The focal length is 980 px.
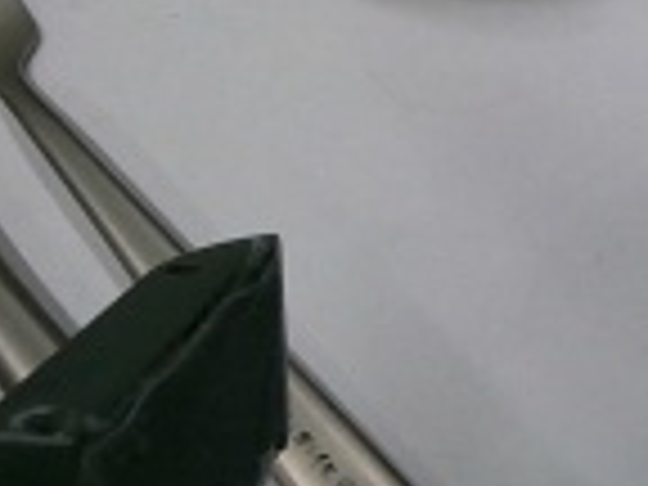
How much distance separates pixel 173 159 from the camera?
18.0 centimetres

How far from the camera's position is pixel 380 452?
5.36 inches

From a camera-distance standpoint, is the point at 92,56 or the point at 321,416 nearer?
the point at 321,416

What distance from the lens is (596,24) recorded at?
0.583ft

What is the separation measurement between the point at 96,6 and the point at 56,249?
0.06 m

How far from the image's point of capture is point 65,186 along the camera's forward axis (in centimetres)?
18.1

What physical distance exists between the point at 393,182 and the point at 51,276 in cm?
5.6

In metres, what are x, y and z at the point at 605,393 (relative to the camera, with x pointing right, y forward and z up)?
(0.039, 0.133, -0.021)

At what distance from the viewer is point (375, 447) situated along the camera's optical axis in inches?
5.40

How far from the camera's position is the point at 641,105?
163mm

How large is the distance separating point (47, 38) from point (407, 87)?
0.08m

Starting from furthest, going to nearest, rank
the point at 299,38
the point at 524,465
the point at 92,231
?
the point at 299,38
the point at 92,231
the point at 524,465

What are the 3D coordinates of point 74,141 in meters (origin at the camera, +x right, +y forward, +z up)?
(-0.042, 0.187, 0.018)

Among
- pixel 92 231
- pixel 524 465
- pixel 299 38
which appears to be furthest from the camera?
pixel 299 38

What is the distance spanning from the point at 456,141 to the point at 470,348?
41 millimetres

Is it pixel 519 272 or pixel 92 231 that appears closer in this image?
pixel 519 272

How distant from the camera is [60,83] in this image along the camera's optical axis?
19.9 centimetres

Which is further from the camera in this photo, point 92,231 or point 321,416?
point 92,231

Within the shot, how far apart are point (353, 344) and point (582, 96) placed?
6.1cm

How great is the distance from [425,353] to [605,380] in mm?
27

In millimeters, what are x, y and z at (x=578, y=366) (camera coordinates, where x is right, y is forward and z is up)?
(36, 136, -18)

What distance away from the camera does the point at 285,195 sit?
0.17 metres

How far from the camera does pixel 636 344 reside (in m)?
0.14
